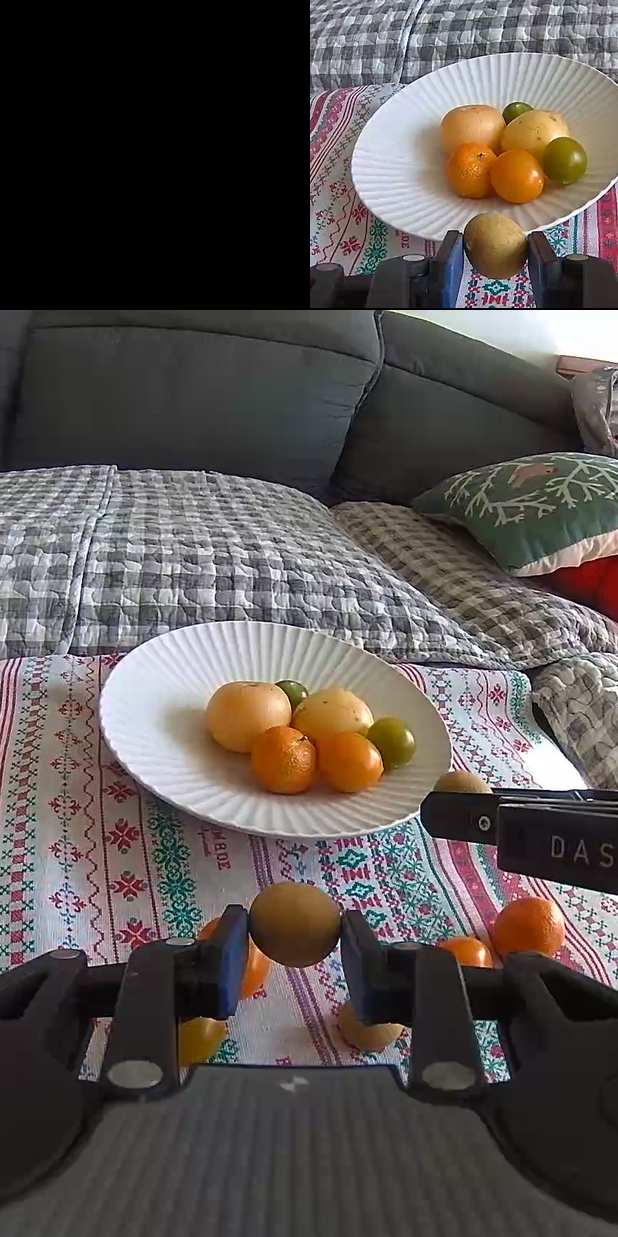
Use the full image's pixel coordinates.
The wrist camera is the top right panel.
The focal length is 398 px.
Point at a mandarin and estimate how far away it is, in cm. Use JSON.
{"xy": [470, 171], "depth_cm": 26.2}
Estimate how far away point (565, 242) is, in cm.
23.6
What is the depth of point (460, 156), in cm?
26.8
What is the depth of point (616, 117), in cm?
27.9
